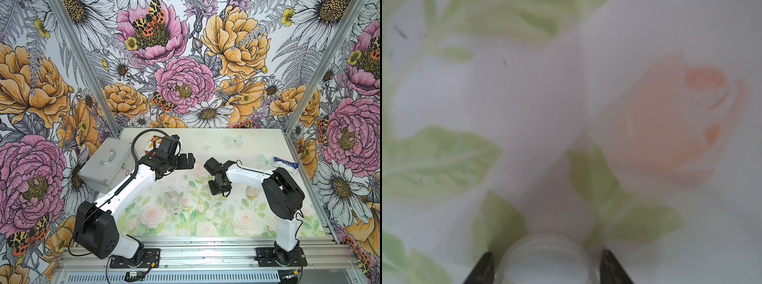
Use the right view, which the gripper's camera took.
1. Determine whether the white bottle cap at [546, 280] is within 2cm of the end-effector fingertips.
Yes.
